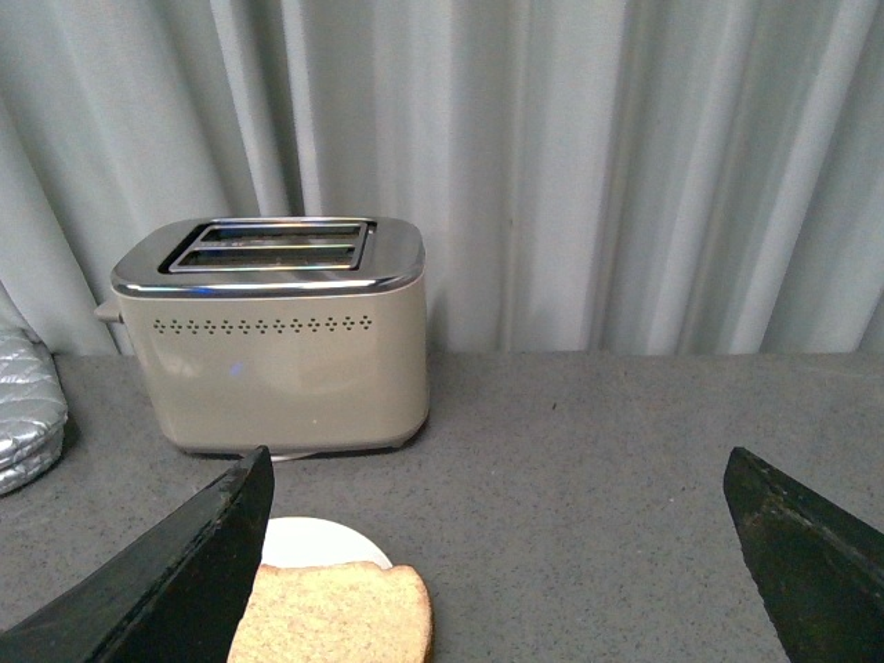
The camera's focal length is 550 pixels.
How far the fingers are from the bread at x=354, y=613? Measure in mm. 304
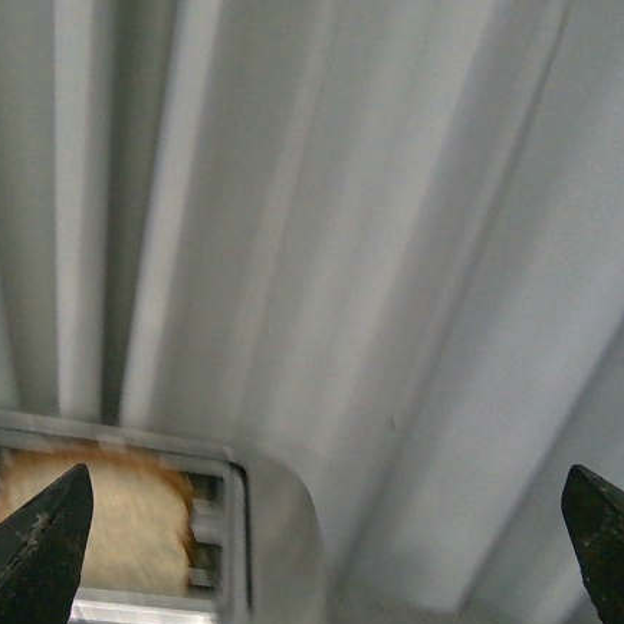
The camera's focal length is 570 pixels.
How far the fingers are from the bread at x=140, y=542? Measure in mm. 204
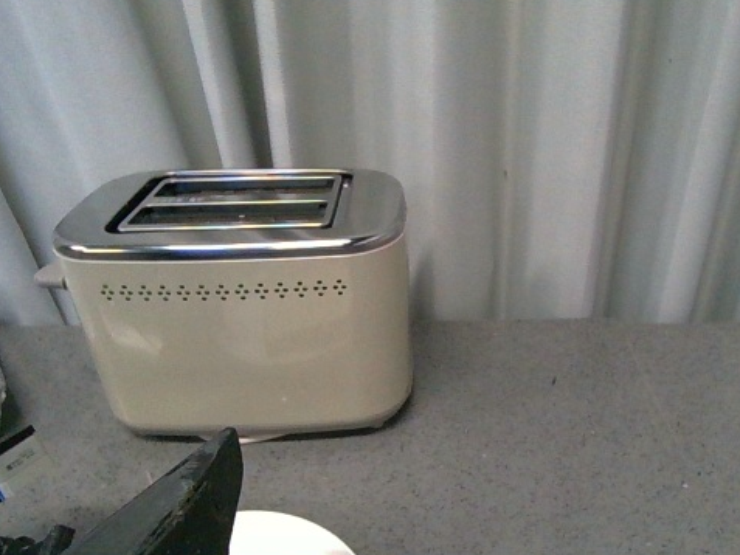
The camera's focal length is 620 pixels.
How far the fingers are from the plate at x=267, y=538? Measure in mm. 365
